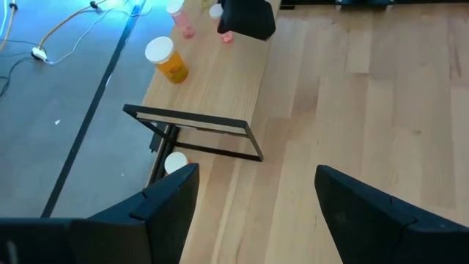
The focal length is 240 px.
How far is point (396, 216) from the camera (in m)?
0.060
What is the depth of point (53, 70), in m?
1.990
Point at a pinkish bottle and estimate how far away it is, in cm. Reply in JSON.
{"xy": [176, 15], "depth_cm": 39.2}
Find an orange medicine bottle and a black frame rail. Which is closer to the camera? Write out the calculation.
Orange medicine bottle: at (163, 56), depth ~ 35.5 cm
Black frame rail: at (166, 131), depth ~ 52.3 cm
Depths: 35.5 < 52.3
Answer: orange medicine bottle
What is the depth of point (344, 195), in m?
0.081
